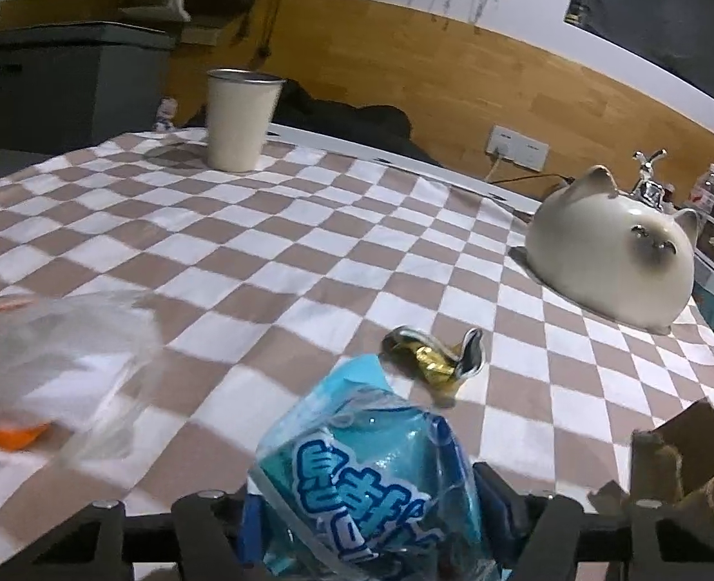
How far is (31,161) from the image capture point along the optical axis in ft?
3.564

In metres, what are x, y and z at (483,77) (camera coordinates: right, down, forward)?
(0.349, -0.619, 1.253)

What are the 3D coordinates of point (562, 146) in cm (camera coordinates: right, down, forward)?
(58.5, -43.5, 127.2)

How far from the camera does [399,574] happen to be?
4.02 inches

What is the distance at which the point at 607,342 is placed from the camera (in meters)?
0.341

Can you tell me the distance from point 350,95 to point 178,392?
130.9 cm

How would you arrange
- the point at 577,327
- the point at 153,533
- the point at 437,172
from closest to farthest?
1. the point at 153,533
2. the point at 577,327
3. the point at 437,172

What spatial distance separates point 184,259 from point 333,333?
0.116 metres

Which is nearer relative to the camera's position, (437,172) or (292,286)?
(292,286)

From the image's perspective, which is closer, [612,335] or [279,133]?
[612,335]

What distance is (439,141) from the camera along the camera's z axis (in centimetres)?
134.4

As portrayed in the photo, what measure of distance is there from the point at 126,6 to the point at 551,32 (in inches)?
50.95

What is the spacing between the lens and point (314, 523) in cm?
10.6

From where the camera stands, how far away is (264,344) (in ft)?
0.779

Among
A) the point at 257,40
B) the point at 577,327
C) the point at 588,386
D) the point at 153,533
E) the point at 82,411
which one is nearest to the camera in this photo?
the point at 153,533

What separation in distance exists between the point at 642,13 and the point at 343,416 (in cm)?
158.1

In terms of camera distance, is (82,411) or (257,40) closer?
(82,411)

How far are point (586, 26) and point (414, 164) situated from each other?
35.41 inches

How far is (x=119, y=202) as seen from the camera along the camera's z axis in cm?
36.5

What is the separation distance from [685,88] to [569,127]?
1.392ft

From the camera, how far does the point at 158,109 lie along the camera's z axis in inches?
54.57

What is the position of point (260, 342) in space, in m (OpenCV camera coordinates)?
(-0.049, 0.025, 0.238)

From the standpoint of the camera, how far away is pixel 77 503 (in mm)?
129
